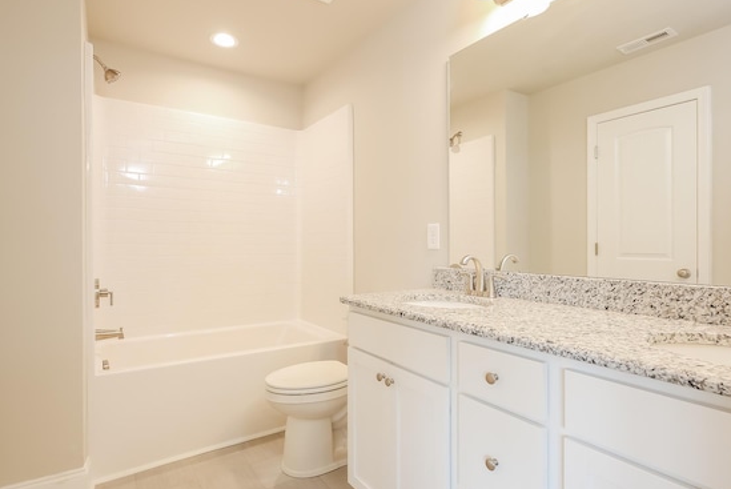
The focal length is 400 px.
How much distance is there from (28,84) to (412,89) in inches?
67.8

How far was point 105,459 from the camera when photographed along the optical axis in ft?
6.18

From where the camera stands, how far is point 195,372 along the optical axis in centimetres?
213

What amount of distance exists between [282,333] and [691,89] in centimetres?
279

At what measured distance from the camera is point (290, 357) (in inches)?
96.2

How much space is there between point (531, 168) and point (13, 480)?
2.48m

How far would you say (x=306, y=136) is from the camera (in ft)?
10.4

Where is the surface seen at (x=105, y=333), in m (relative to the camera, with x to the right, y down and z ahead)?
(-1.40, 0.48, 2.12)

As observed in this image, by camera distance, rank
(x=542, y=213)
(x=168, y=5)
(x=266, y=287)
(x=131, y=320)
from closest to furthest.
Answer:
(x=542, y=213)
(x=168, y=5)
(x=131, y=320)
(x=266, y=287)

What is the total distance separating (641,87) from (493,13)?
0.73m

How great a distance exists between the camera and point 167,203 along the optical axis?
9.04ft

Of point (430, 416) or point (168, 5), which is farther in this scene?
point (168, 5)

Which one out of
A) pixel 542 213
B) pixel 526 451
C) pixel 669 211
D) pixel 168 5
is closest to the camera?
pixel 526 451

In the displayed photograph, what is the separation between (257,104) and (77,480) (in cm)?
257

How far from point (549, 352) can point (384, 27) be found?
6.86ft

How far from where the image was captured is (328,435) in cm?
200

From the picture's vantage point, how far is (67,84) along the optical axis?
5.58 ft

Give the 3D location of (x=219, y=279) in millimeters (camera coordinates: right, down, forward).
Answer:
(-1090, 259, 2936)

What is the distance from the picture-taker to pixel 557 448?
870mm

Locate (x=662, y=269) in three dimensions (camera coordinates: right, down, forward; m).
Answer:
(0.90, 0.08, 1.22)

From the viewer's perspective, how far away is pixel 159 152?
2734 millimetres

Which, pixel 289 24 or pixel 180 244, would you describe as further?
pixel 180 244
